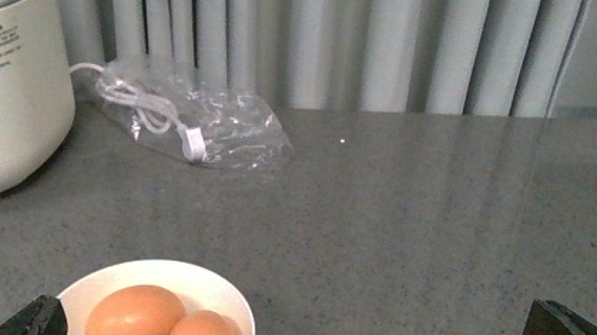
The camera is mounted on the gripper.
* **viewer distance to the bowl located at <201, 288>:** 34.7cm
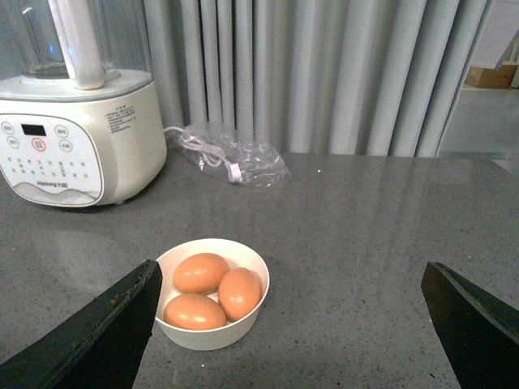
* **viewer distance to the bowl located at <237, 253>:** 34.9cm
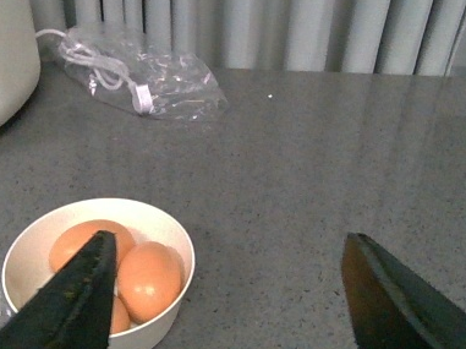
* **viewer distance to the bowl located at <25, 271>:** 31.5cm
